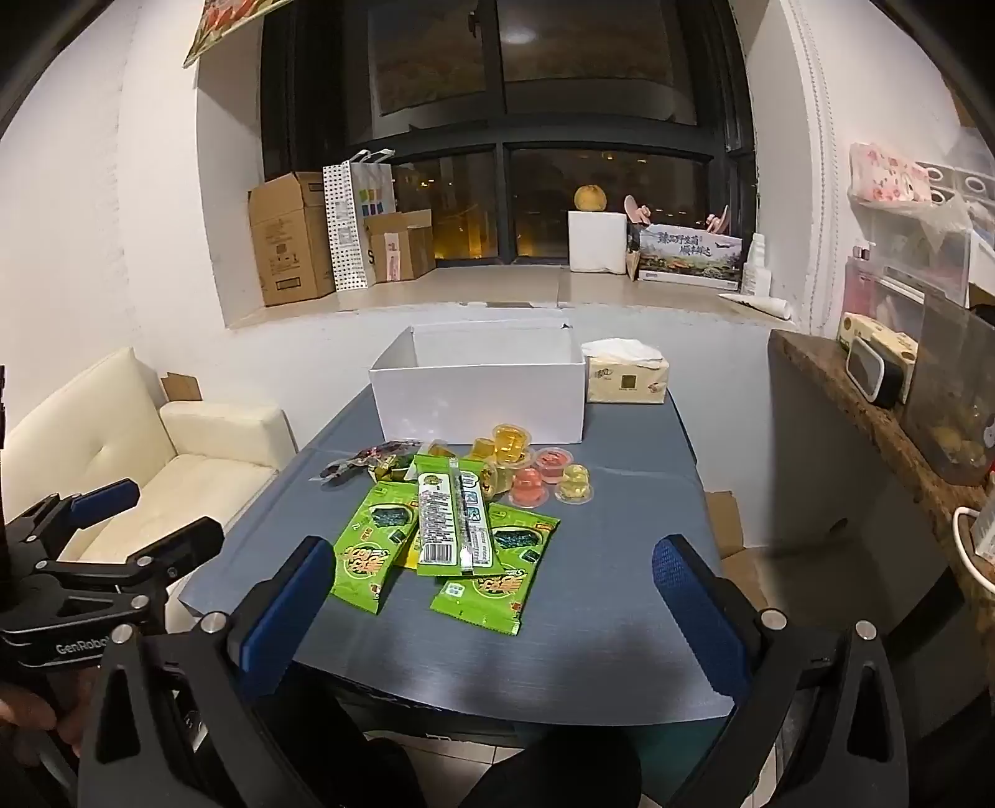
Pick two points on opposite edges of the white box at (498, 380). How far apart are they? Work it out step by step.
Physical span ≈ 28.3 cm
Edge pixels: (370, 380), (585, 380)
Apparent span = 585 − 370 = 215 px
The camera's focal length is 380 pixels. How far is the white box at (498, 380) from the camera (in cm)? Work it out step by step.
Depth = focal length × physical span ÷ apparent span = 380 × 28.3 ÷ 215 = 50.0 cm
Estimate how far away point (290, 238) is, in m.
0.894
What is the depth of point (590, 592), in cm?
32.4
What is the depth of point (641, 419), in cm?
56.6
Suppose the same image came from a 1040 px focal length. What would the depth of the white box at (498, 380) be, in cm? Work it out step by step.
Depth = focal length × physical span ÷ apparent span = 1040 × 28.3 ÷ 215 = 136.9 cm
